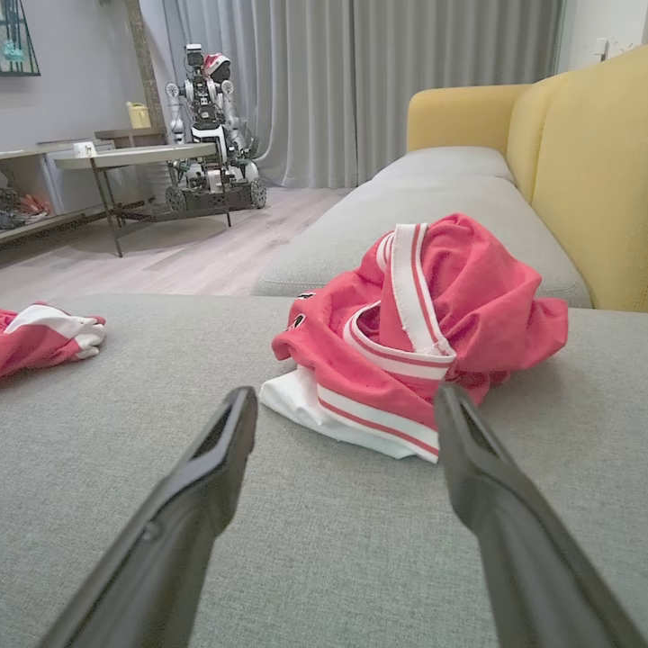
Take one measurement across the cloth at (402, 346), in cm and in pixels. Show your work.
Real span ≈ 17.7 cm
Endpoints: (311, 428), (507, 252)
Apparent span = sqrt((507 - 311)^2 + (428 - 252)^2) = 263 px
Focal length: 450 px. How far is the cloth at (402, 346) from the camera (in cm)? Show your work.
Distance from the camera = focal length * real span / apparent span = 450 * 17.7 / 263 = 30.3 cm
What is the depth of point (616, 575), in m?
0.21
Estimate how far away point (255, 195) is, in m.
3.08
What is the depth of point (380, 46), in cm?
330.0
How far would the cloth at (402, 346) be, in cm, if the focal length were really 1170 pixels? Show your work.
Distance from the camera = focal length * real span / apparent span = 1170 * 17.7 / 263 = 78.7 cm
